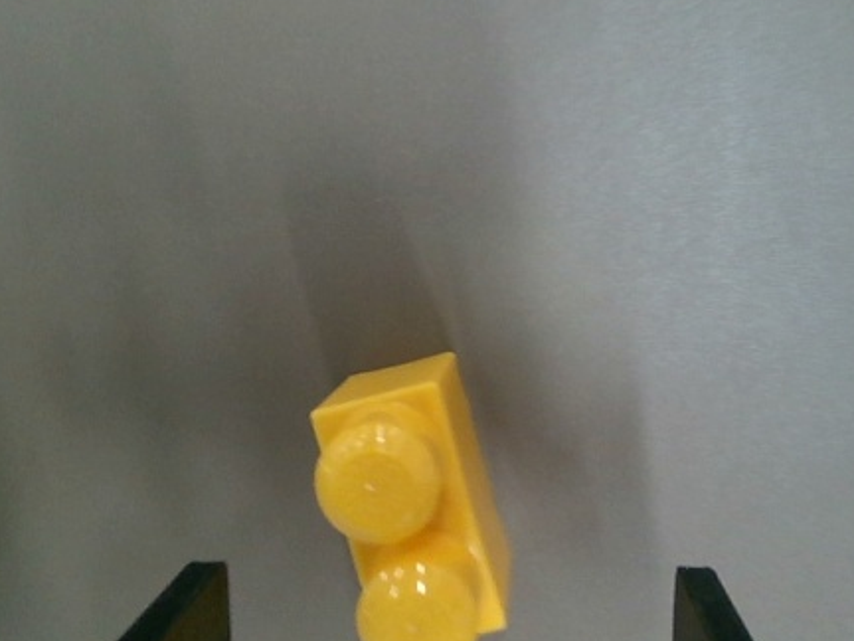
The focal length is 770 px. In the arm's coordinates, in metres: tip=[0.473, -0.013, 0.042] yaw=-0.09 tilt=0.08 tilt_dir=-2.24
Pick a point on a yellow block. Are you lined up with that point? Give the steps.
Yellow block: pixel (406, 515)
Spot straight below the gripper: (454, 583)
Offset right in the picture: about -0.010 m
Offset up in the picture: about 0.017 m
Picture right, in the arm's axes = (cos(yaw), sin(yaw)) = (cos(-0.09), sin(-0.09)) = (0.996, -0.090)
Picture up, in the arm's axes = (-sin(yaw), cos(yaw)) = (0.090, 0.996)
Move = offset right * picture right + offset up * picture up = -0.010 * (0.996, -0.090) + 0.017 * (0.090, 0.996) = (-0.008, 0.018) m
Target = tip + move = (0.473, -0.013) + (-0.008, 0.018) = (0.465, 0.005) m
Distance to move = sqrt((-0.008)^2 + 0.018^2) = 0.01970 m
Lined up (within 0.02 m)? 0.01970 < 0.02, so yes
